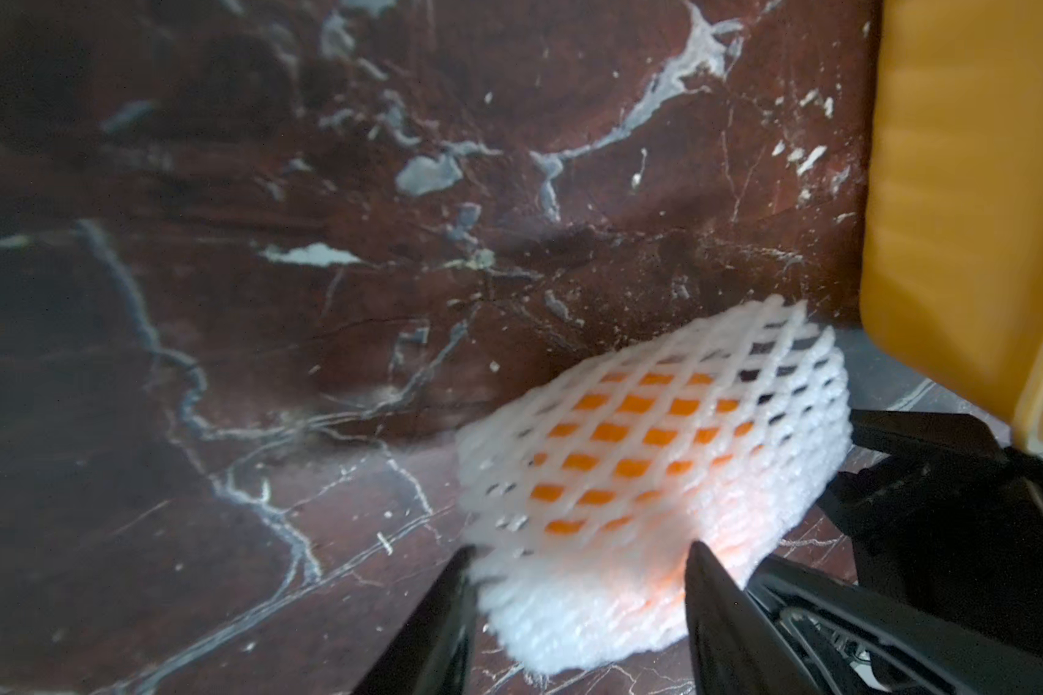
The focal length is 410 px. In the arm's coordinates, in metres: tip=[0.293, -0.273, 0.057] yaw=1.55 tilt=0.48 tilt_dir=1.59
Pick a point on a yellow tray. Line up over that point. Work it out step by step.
Yellow tray: pixel (1017, 278)
Spot straight below the gripper: (582, 560)
Offset right in the picture ≈ 0.122 m
Offset up in the picture ≈ 0.051 m
Picture right, in the arm's axes = (cos(yaw), sin(yaw)) = (cos(1.55), sin(1.55)) = (0.021, 1.000)
Picture up, in the arm's axes = (-sin(yaw), cos(yaw)) = (-1.000, 0.021)
Move = offset right × picture right + offset up × picture up = 0.122 × (0.021, 1.000) + 0.051 × (-1.000, 0.021) = (-0.048, 0.123) m
New position = tip + move = (0.293, -0.273) + (-0.048, 0.123) = (0.245, -0.150) m
Distance to move = √((-0.048)² + 0.123²) = 0.132 m
Lined up to begin with (within 0.02 m)? 0.132 ≥ 0.02, so no
